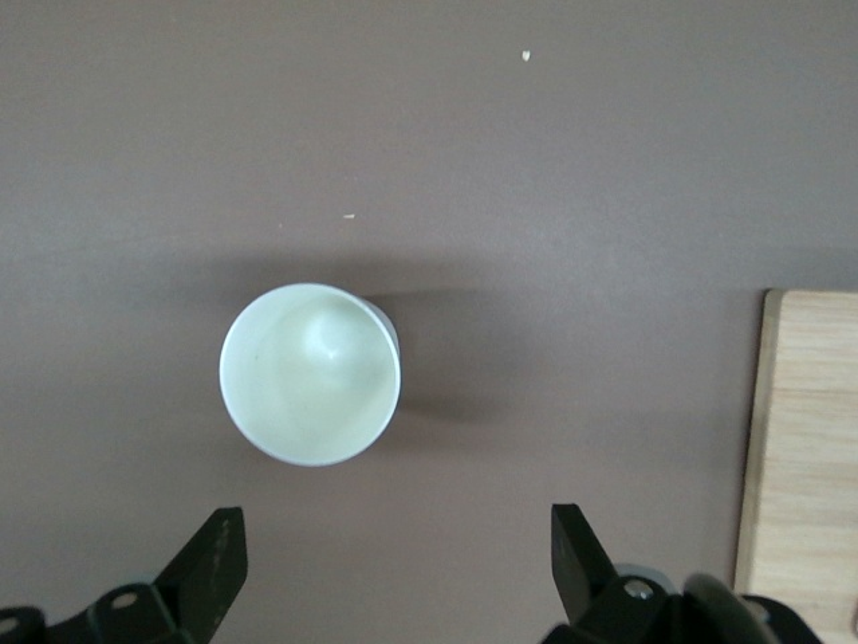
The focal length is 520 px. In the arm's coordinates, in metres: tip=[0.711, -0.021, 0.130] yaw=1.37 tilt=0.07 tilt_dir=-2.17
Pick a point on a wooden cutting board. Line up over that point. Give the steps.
Wooden cutting board: pixel (805, 456)
Where the gripper would land: (427, 408)
Gap right in the image: about 0.203 m
Gap up in the image: about -0.024 m
Image right, in the arm's axes = (cos(yaw), sin(yaw)) = (cos(1.37), sin(1.37)) = (0.199, 0.980)
Image up, in the arm's axes = (-sin(yaw), cos(yaw)) = (-0.980, 0.199)
Move = gap right * image right + gap up * image up = 0.203 * (0.199, 0.980) + (-0.024) * (-0.980, 0.199) = (0.064, 0.194) m
Goal = tip + move = (0.711, -0.021) + (0.064, 0.194) = (0.775, 0.173) m
Distance to move = sqrt(0.064^2 + 0.194^2) = 0.204 m
Lined up to begin with (within 0.02 m)? 0.204 >= 0.02, so no
